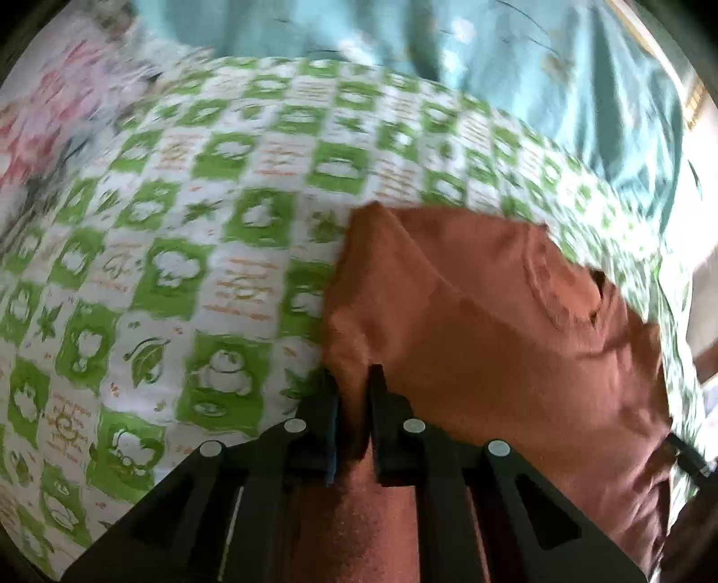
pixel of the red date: not visible
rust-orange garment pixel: x=494, y=323
